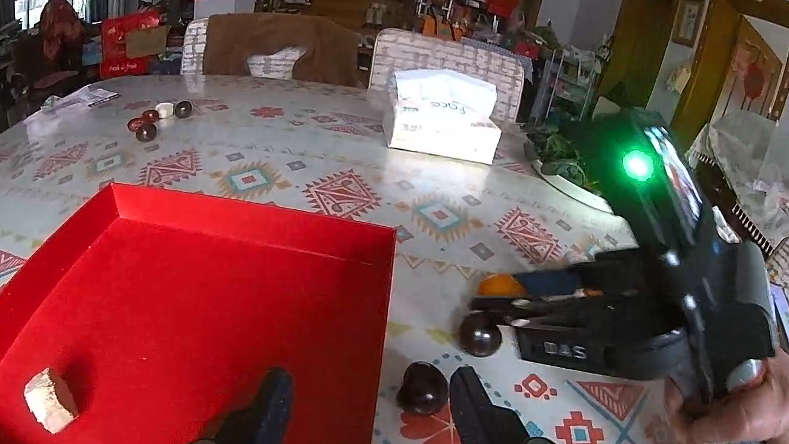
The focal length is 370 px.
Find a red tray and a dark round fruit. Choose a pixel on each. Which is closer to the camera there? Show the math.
Red tray: at (162, 302), depth ≈ 20.4 cm
Dark round fruit: at (425, 393), depth ≈ 17.1 cm
Comparison: 17.1 < 20.4
Answer: dark round fruit
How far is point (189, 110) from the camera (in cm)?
44.1
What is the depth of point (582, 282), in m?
0.21
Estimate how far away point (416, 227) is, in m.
0.31
